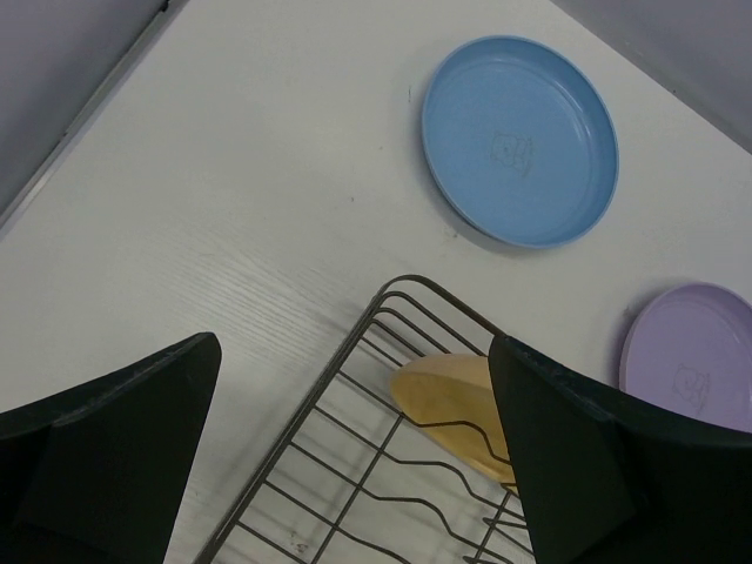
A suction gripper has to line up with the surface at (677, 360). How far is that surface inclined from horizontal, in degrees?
Roughly 2°
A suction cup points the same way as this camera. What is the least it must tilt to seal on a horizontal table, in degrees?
Roughly 19°
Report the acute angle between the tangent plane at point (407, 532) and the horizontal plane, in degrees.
Roughly 1°
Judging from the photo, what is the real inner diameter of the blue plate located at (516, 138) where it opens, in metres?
Roughly 0.183 m
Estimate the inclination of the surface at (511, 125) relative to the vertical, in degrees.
Roughly 88°
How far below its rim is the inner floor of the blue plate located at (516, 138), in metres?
Roughly 0.019 m
